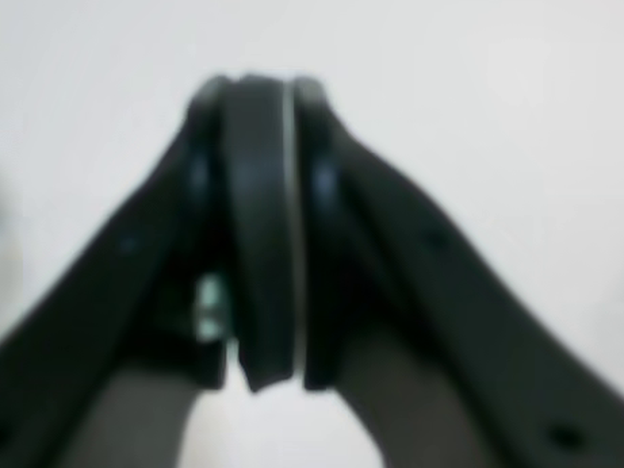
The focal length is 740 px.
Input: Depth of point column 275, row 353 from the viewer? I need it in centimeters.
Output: 10
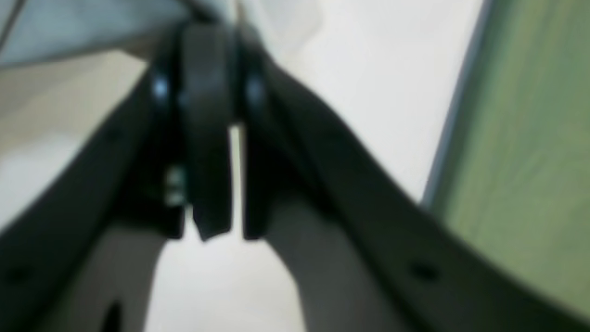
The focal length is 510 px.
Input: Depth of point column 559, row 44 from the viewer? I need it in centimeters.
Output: 27
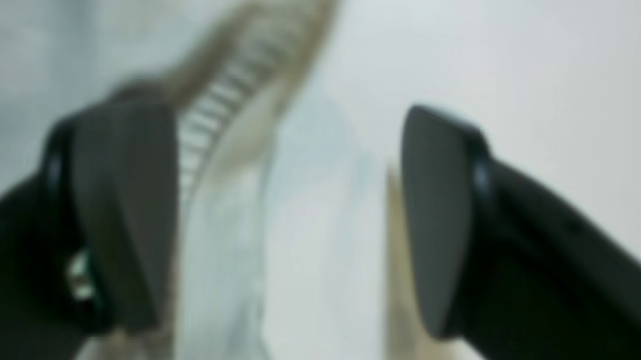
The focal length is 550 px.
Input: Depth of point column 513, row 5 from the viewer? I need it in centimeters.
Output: 13
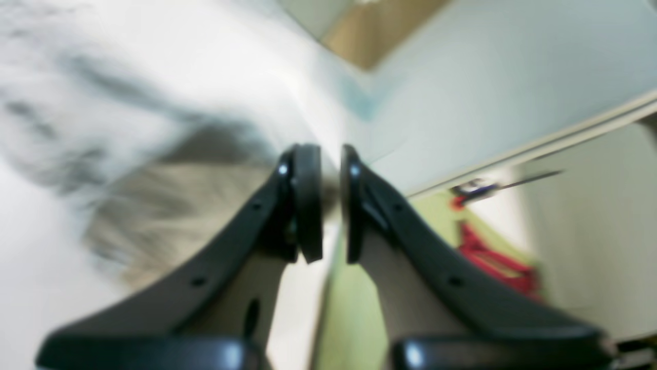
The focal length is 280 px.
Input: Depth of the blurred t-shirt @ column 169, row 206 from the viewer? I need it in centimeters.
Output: 30
